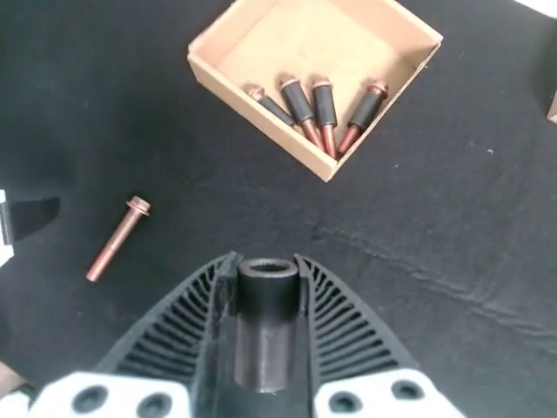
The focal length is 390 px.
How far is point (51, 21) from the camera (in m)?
0.371
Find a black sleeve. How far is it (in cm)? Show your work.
Position in the image: (267, 336)
Opposite edges: (263, 393), (270, 259)
Size in pixels = √((270 − 263)² + (393 − 259)²) = 134 px
Actual size ≈ 4.3 cm
Distance = focal length × actual size ÷ size in pixels = 390 × 4.3 ÷ 134 = 12.5 cm
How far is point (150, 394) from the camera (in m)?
0.074
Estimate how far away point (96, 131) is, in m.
0.348
